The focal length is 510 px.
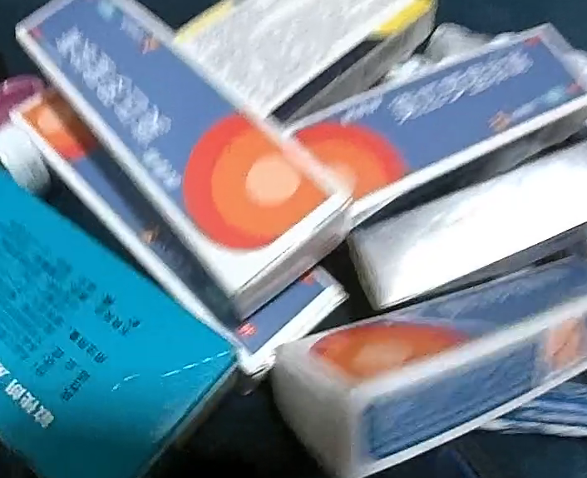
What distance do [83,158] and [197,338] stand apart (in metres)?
0.073

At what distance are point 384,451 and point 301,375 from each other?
1.09 inches

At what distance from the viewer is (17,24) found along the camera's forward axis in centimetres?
21.3

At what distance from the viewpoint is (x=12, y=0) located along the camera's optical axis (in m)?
0.224

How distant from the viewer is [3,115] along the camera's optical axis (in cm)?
16.7

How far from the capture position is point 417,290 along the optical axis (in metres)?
0.142

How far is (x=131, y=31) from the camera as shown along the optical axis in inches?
6.27

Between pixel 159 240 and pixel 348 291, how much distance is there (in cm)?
6.3

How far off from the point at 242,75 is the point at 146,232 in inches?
2.63

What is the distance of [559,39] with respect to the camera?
0.299 metres

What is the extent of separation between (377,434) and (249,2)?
16.9 cm

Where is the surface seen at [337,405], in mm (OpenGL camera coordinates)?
(10, -35, -106)

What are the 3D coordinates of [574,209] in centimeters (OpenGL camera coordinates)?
(9.7, 1.2, -15.8)

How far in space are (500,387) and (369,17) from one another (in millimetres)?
146

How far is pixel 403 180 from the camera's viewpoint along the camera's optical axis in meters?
0.150

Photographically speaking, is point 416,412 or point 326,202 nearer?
point 416,412

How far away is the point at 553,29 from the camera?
0.305m

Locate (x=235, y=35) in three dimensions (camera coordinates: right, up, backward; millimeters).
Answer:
(-20, 78, -183)

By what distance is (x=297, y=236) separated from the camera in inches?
5.12
